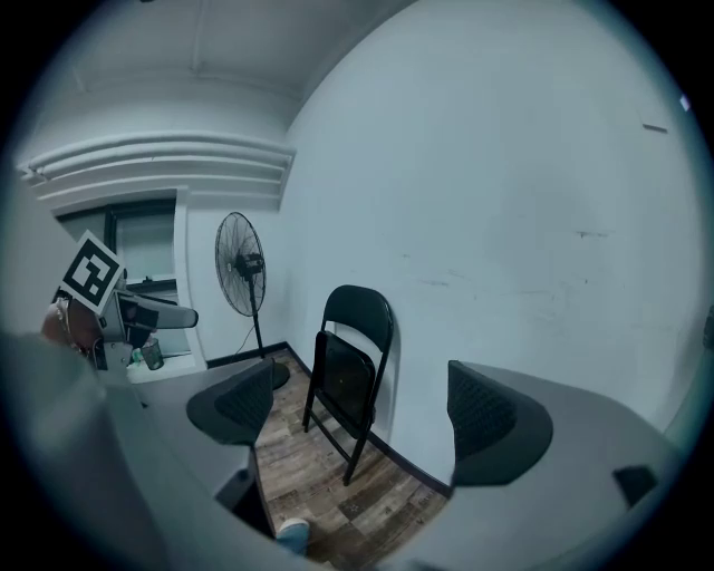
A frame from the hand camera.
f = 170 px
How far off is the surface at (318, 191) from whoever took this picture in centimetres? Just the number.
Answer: 94.9
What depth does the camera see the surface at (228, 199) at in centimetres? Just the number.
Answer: 130.0
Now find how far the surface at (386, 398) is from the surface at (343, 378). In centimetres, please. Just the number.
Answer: 22.1
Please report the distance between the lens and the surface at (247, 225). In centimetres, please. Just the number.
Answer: 106.5
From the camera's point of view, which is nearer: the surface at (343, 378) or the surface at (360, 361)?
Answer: surface at (360, 361)
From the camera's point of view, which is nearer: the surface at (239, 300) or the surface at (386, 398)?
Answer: surface at (386, 398)
